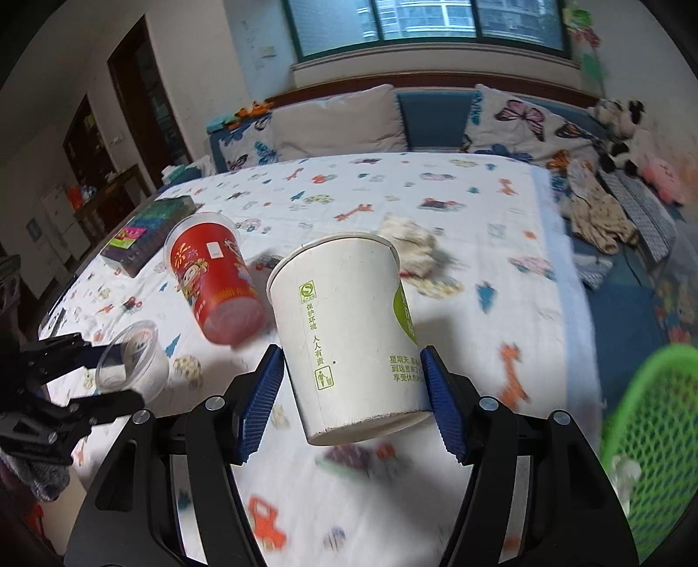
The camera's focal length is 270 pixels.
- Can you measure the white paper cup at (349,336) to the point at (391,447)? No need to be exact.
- Approx. 10 centimetres
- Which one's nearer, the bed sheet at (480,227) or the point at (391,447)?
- The point at (391,447)
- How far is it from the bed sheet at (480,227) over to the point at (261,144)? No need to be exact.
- Approx. 127 centimetres
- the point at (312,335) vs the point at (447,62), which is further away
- The point at (447,62)
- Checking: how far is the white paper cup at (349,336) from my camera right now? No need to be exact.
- Approx. 10 centimetres
